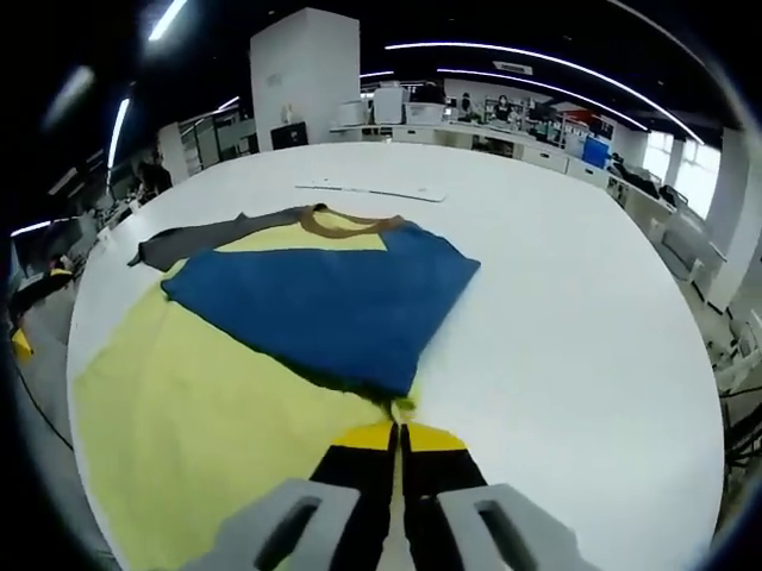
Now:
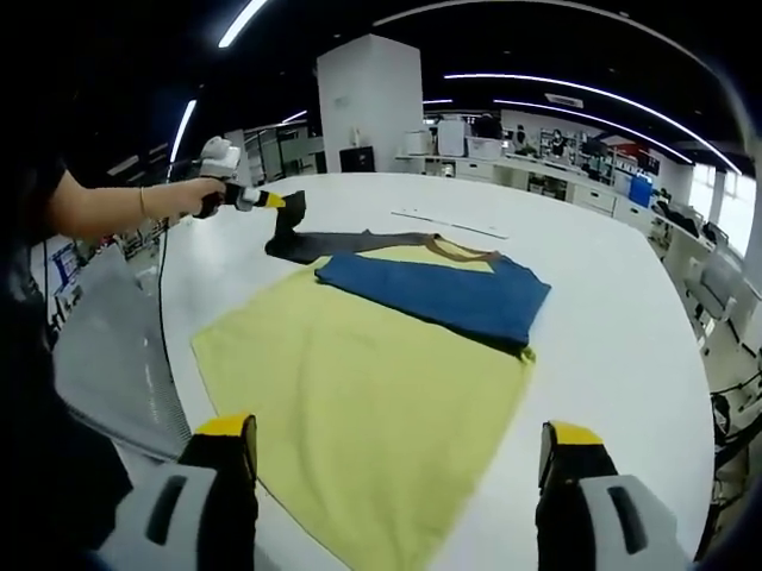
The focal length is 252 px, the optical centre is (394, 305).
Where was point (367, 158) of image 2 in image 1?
[299, 135]
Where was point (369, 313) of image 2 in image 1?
[201, 347]
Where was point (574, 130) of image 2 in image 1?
[521, 97]
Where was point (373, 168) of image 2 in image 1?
[305, 143]
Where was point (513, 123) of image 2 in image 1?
[458, 91]
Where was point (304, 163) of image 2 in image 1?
[241, 148]
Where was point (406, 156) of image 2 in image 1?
[341, 128]
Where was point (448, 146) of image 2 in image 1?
[384, 114]
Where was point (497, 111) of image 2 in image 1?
[440, 80]
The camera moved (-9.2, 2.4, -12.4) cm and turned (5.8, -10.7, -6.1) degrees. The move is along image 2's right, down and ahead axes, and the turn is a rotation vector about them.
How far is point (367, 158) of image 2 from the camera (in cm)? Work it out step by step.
Match in image 1: (299, 135)
Lens distortion: too large to triangulate
Depth ≈ 244.8 cm
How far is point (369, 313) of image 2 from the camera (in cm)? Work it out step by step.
Match in image 1: (201, 347)
Lens distortion: too large to triangulate
Depth ≈ 29.4 cm
